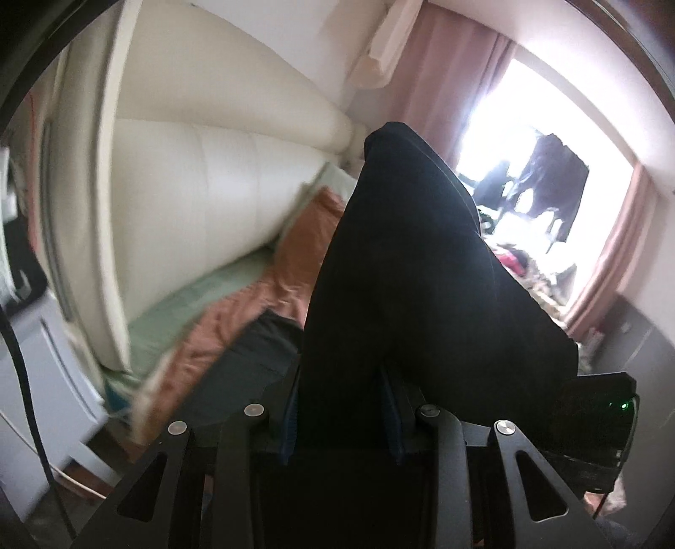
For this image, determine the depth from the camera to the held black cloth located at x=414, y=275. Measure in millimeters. 105 mm
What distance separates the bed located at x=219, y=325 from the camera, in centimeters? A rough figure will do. 51 cm
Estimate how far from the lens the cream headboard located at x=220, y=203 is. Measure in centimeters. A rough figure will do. 50 cm
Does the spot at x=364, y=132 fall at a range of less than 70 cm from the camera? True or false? false
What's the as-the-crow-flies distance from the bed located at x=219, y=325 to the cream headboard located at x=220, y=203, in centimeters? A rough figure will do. 26 cm
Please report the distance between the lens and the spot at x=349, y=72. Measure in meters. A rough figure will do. 1.11 m
